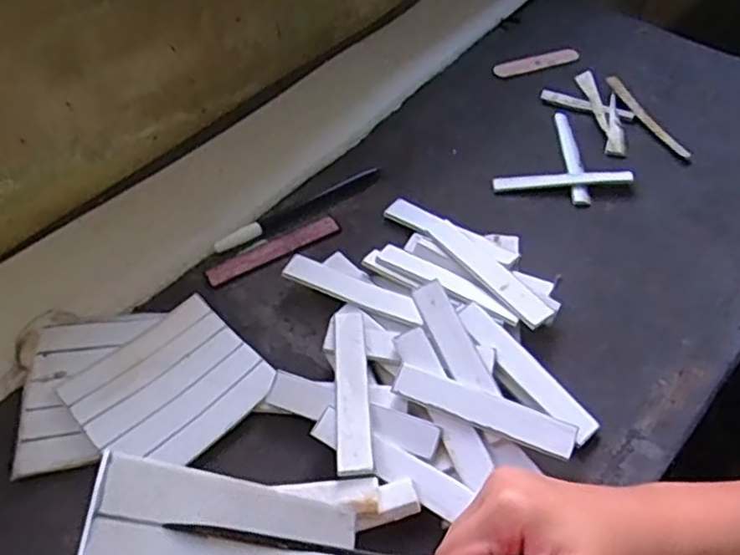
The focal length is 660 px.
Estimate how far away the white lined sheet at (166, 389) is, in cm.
42.1
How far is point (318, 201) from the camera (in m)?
0.52
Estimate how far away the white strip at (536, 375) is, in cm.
41.2
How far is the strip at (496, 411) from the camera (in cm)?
38.8
